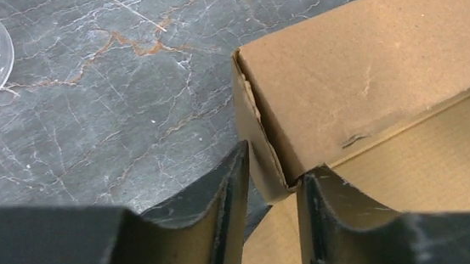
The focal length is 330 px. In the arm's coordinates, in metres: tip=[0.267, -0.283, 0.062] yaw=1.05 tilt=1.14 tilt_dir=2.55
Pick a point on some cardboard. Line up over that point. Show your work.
Cardboard: at (343, 83)
Going straight down, the gripper lands at: (271, 151)
Gap right in the picture ≈ 0.020 m
Gap up in the picture ≈ 0.017 m
Picture right, in the arm's axes = (cos(yaw), sin(yaw)) = (cos(1.05), sin(1.05)) = (0.498, 0.867)
Picture up, in the arm's axes = (-sin(yaw), cos(yaw)) = (-0.867, 0.498)
Move = gap right * picture right + gap up * picture up = 0.020 * (0.498, 0.867) + 0.017 * (-0.867, 0.498) = (-0.005, 0.026) m
New position = tip + move = (0.267, -0.283) + (-0.005, 0.026) = (0.262, -0.257) m
Length of the move = sqrt((-0.005)^2 + 0.026^2) = 0.026 m
Lined up before the move (within 0.02 m)? 0.026 >= 0.02, so no
